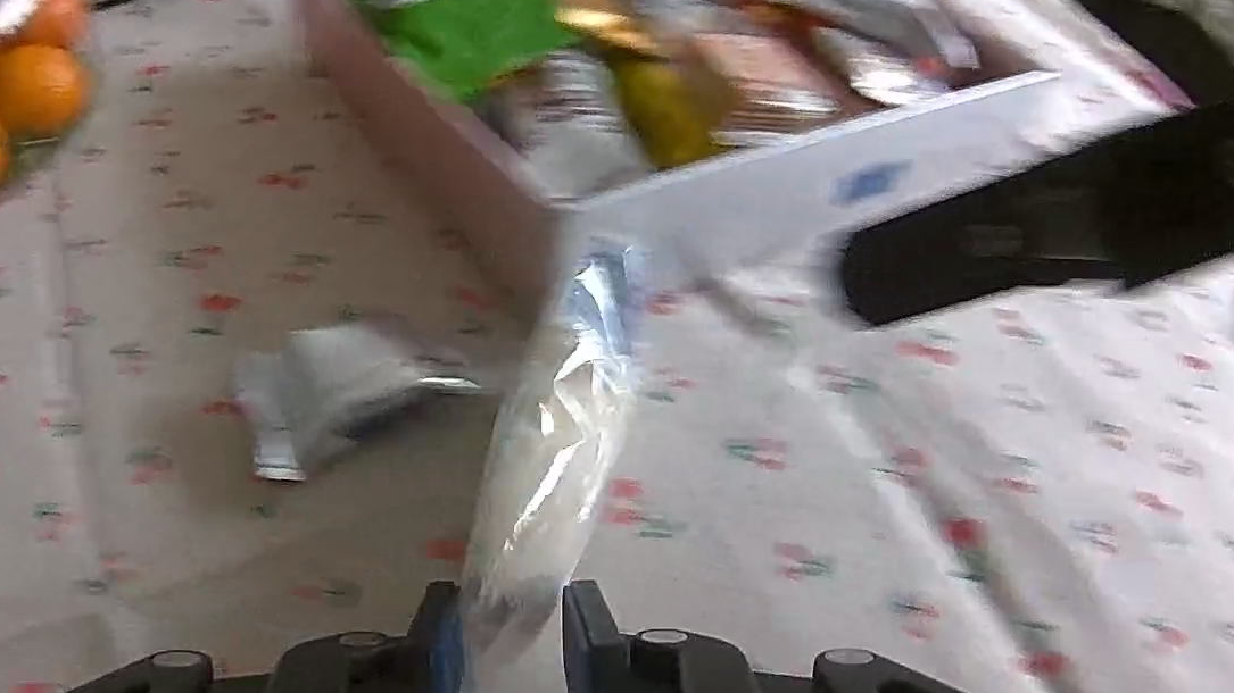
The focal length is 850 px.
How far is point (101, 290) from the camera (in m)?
0.245
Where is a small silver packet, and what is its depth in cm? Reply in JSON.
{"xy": [337, 406], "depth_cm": 20.3}
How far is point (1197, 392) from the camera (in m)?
0.228
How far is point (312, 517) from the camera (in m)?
0.198
